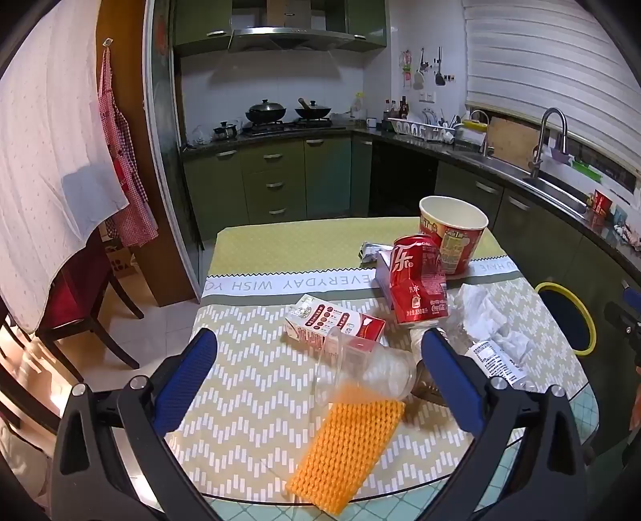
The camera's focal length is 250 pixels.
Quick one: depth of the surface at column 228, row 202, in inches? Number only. 65.8
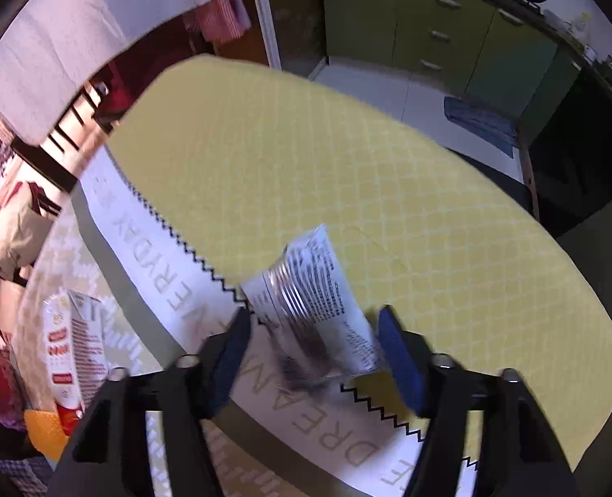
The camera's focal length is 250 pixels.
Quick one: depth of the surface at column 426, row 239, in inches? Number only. 5.1
